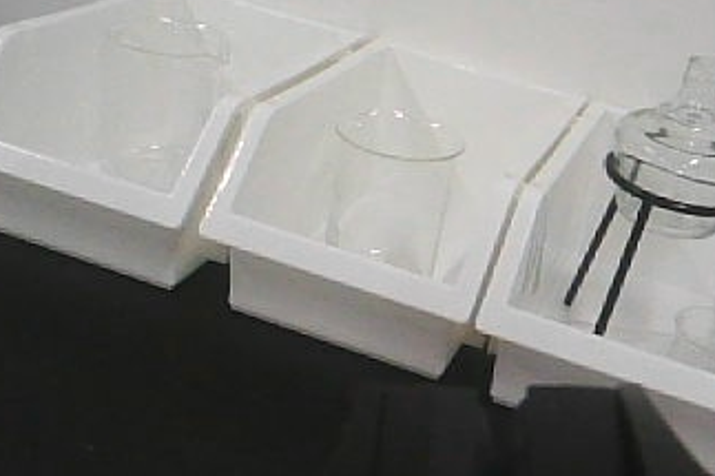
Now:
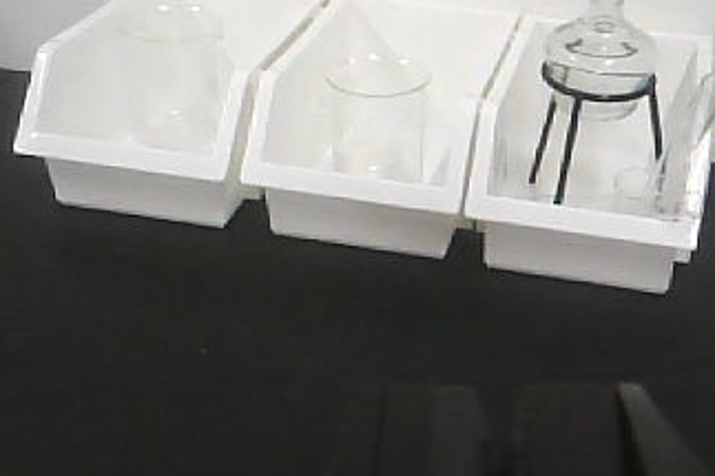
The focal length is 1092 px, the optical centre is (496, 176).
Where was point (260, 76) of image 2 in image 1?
[252, 107]
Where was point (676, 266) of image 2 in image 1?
out of view
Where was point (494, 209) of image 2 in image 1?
[515, 325]
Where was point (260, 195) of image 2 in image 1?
[224, 257]
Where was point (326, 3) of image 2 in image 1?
[358, 47]
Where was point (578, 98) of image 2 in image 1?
[647, 202]
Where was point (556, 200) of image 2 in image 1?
[597, 330]
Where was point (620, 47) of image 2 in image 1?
[711, 147]
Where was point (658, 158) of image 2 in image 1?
out of view
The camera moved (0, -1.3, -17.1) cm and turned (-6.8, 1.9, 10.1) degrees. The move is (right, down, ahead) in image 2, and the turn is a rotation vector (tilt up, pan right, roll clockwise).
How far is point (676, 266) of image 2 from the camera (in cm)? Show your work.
In image 1: out of view, so can't triangulate
Depth by eye ≈ 78.0 cm
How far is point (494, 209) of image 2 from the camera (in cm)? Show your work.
In image 1: (515, 325)
Lens distortion: small
Corrected for the turn = (515, 325) rotated by (6.8, -1.9, -10.1) degrees = (493, 193)
Disparity in y = 193 − 209 = -16 px
Pixels from centre = 193 − 176 = 17 px
Depth = (focal length × move down − pixels from centre × move ahead) / disparity = (1092 × (-1.3) − 17 × (-17.1)) / (-16) = (-1419.6 − (-290.7)) / (-16) = -1128.9 / (-16) = 70.6 cm
